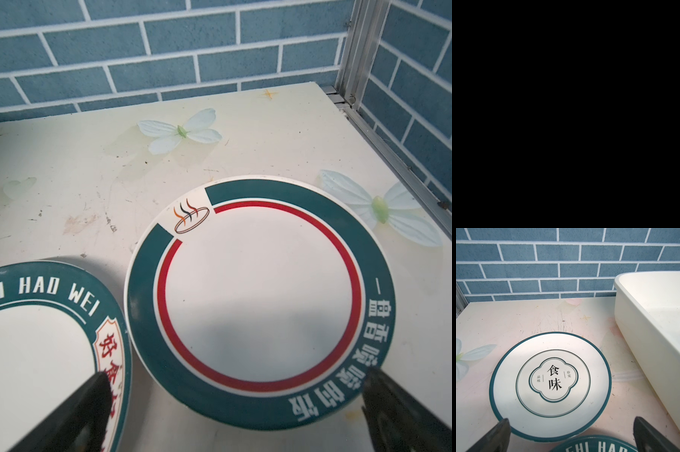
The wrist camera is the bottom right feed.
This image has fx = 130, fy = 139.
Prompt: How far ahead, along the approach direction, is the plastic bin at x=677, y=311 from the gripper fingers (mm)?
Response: 285 mm

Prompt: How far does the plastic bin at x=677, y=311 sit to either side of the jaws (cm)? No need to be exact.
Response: 29 cm right

